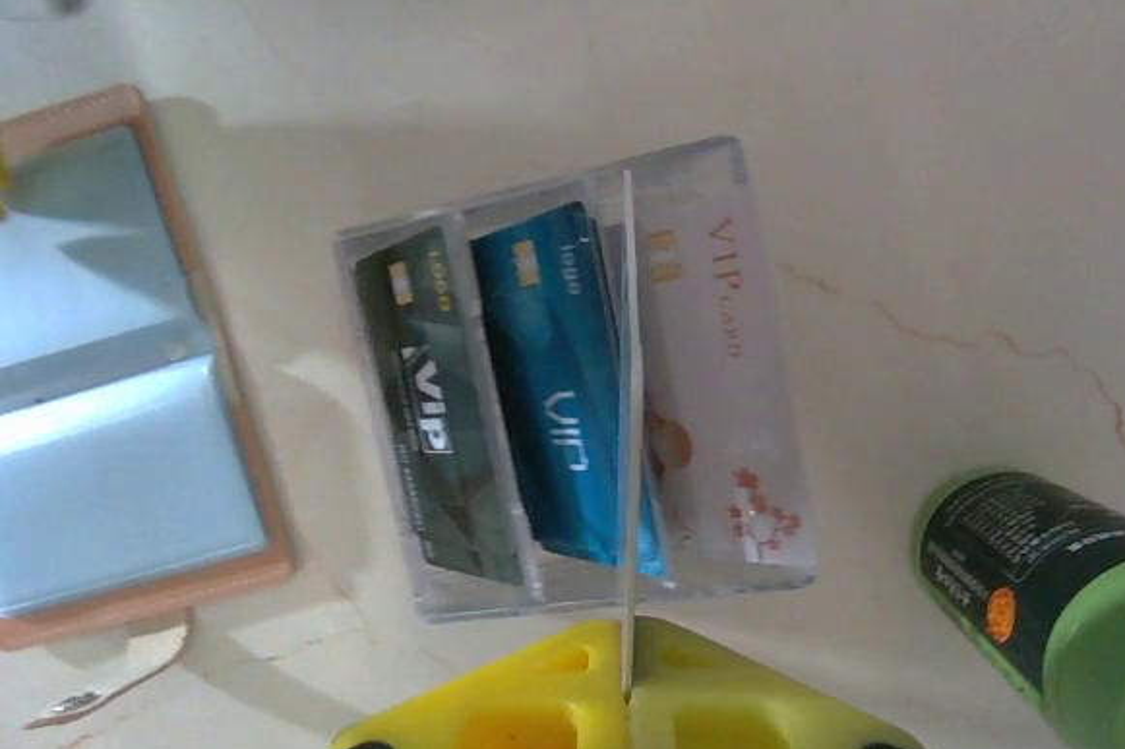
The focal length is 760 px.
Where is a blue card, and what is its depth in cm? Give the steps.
Position in the image: (562, 388)
Opposite edges: (531, 217), (593, 562)
Span in the image = sqrt((593 - 531)**2 + (562 - 217)**2) = 351 px
Actual span ~ 8.8 cm
Distance from the camera = focal length * actual span / span in the image = 760 * 8.8 / 351 = 19.1 cm
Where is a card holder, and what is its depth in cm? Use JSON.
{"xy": [119, 370], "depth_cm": 22.9}
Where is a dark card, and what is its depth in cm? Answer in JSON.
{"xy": [436, 415], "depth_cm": 20.5}
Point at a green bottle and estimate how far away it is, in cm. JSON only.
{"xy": [1085, 622], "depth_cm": 14.7}
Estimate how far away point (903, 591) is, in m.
0.23
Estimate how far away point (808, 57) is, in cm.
21.9
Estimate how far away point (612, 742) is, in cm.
6.3
